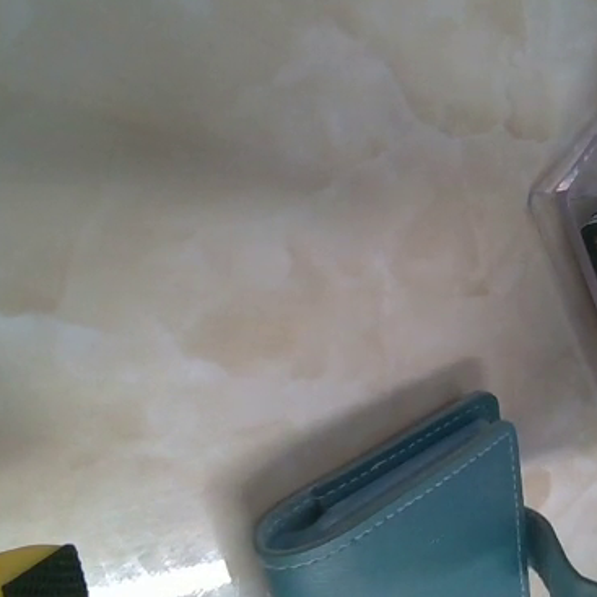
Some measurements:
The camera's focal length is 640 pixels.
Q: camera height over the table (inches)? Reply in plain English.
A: It's 4.7 inches up.
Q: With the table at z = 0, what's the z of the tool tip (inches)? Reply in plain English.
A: I'd estimate 2.2 inches.
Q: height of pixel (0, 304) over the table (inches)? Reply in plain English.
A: It's 0.0 inches up.
